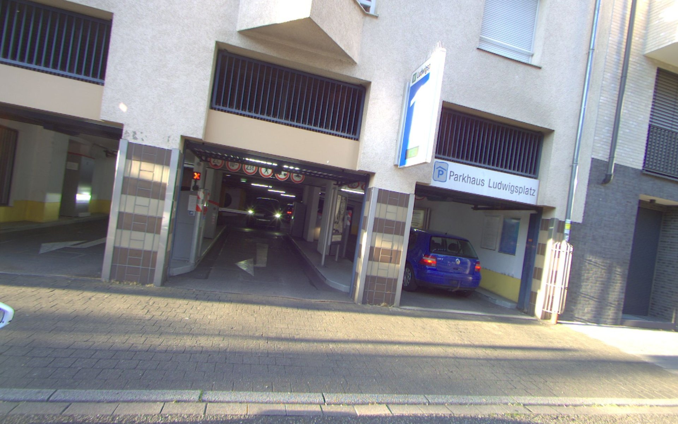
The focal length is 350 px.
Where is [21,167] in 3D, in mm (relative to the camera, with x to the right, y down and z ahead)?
(-7773, -1265, 8495)

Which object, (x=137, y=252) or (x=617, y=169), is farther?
(x=617, y=169)

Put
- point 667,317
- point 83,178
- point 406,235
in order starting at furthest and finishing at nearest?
point 83,178 > point 667,317 > point 406,235

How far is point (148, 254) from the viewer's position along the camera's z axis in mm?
5258

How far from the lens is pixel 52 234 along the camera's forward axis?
8345mm

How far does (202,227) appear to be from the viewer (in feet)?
23.4

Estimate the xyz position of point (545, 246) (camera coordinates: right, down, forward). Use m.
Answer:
(4.30, 0.50, 7.33)

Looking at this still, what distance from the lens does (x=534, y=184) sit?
7.18 m

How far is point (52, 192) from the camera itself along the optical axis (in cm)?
925

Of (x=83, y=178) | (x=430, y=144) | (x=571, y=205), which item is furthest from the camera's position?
(x=83, y=178)

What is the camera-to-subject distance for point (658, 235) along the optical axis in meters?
8.69

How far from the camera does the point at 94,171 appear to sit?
1233 cm

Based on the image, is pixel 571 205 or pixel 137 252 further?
pixel 571 205

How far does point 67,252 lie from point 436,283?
7.42 metres

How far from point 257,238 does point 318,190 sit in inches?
116

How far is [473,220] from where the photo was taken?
10154 mm

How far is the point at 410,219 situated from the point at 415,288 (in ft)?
7.03

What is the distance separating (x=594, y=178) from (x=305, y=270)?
265 inches

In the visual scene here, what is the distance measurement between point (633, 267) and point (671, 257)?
873mm

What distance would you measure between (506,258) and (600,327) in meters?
2.30

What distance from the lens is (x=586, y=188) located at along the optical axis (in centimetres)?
733

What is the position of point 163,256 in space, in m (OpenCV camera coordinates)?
(-2.69, 0.52, 5.31)

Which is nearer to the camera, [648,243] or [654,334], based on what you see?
[654,334]
